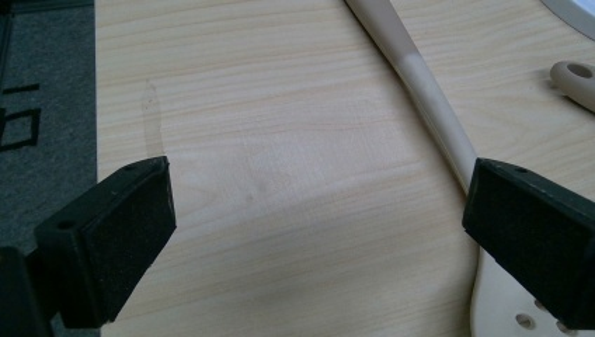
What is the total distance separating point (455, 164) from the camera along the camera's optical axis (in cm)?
15.8

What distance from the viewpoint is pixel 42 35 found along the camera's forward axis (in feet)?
3.145

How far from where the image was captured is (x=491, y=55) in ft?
0.656

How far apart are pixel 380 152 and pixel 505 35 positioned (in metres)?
0.131

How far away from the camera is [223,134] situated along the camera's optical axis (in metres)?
0.172

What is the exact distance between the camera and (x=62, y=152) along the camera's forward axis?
0.826m

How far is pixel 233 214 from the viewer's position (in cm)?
15.6

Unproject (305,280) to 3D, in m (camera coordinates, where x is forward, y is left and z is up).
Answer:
(0.145, -0.004, -0.053)

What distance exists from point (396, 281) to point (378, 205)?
3.8cm

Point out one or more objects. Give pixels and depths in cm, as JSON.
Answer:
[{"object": "skimmer", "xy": [427, 98], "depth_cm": 16.6}]

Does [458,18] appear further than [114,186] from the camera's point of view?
Yes

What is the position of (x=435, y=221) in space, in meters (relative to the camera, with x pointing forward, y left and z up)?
(0.158, -0.072, -0.027)

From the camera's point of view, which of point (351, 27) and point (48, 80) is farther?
point (48, 80)

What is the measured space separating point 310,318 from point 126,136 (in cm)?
13.7

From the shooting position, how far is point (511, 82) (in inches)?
7.58

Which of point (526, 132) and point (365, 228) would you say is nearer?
point (365, 228)

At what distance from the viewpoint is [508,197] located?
0.078 metres

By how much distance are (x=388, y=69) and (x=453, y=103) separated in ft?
0.148
